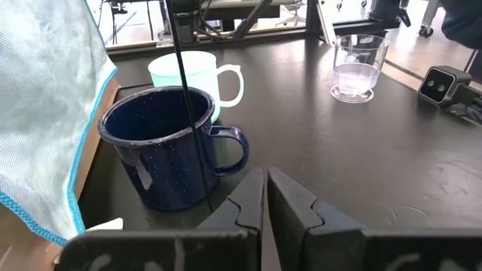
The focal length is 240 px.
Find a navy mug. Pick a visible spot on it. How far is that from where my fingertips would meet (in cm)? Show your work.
Where the fingertips would meet: pixel (265, 180), depth ≈ 11.0 cm
Navy mug: pixel (163, 143), depth ≈ 18.7 cm
Forward = object depth - fingertip depth = 18.7 - 11.0 = 7.7 cm
Right of the fingertips ≈ -7.1 cm
Down from the fingertips ≈ -1.5 cm
Total distance = √(forward² + right² + down²) = √(7.7² + (-7.1)² + (-1.5)²) = 10.6 cm
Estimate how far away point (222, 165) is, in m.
0.291
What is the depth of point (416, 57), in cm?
285.5
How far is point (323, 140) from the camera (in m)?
0.315
